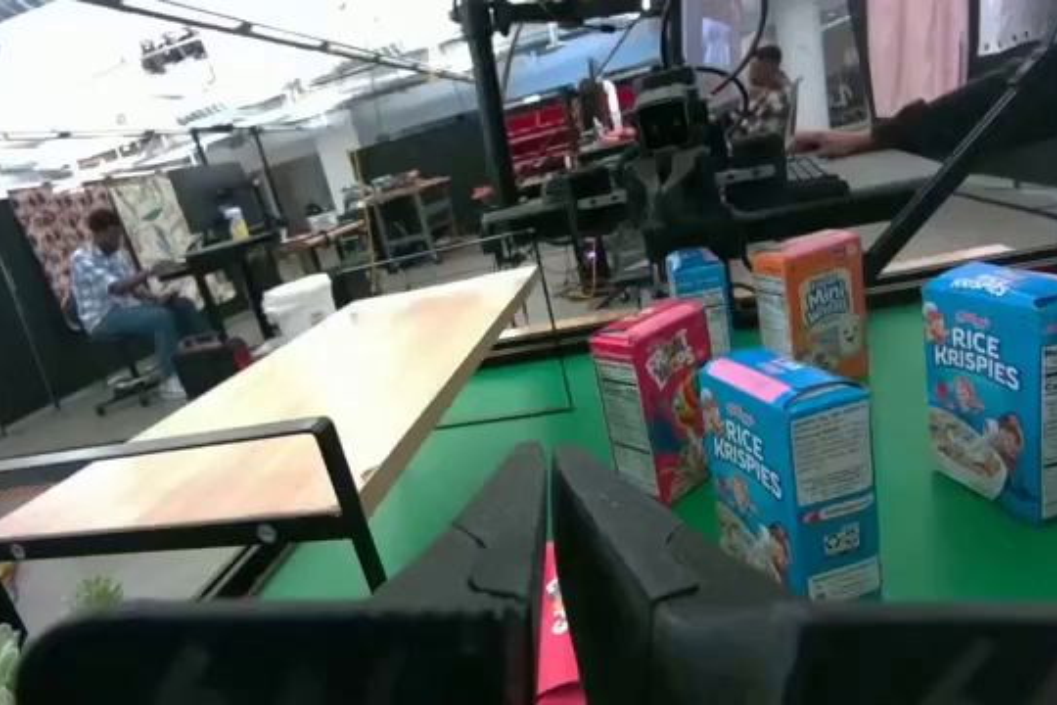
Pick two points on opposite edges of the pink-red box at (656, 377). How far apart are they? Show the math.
Real size ~ 12.7 cm
Endpoints: (643, 311), (681, 493)
Size in the image = sqrt((681 - 643)**2 + (493 - 311)**2) = 186 px
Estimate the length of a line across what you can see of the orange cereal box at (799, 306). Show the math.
Real size ~ 8.4 cm
Endpoints: (757, 309), (864, 303)
Size in the image = sqrt((864 - 757)**2 + (309 - 303)**2) = 107 px
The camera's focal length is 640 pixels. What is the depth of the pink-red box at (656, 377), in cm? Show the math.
Depth = focal length * real size / size in the image = 640 * 12.7 / 186 = 43.7 cm
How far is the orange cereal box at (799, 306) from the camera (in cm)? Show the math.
Depth = focal length * real size / size in the image = 640 * 8.4 / 107 = 50.2 cm
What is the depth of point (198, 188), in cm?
392.2
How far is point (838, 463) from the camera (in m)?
0.279
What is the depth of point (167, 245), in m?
5.155
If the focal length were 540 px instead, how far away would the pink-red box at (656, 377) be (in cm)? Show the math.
Depth = focal length * real size / size in the image = 540 * 12.7 / 186 = 36.9 cm
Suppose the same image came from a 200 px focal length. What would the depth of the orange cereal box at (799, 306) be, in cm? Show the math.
Depth = focal length * real size / size in the image = 200 * 8.4 / 107 = 15.7 cm
